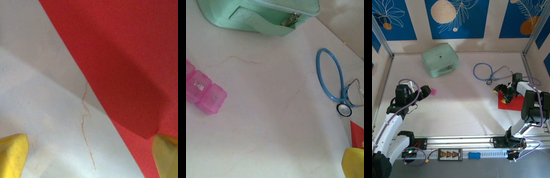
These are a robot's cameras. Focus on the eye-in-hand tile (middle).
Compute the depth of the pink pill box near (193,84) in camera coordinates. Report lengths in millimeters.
217 millimeters
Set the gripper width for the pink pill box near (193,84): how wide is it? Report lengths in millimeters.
25 millimeters
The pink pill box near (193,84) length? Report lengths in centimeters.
4.2 centimeters
